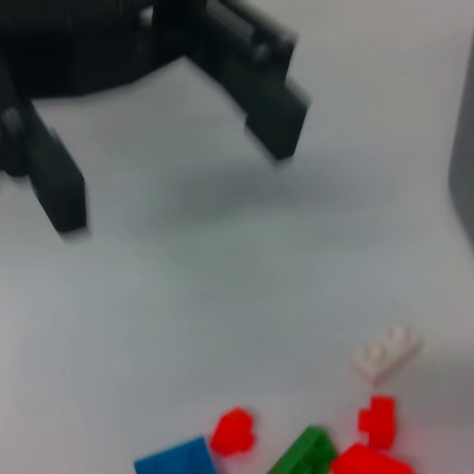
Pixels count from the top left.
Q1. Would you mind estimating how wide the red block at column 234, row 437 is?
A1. 17 mm

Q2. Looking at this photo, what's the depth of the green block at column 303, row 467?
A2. 257 mm

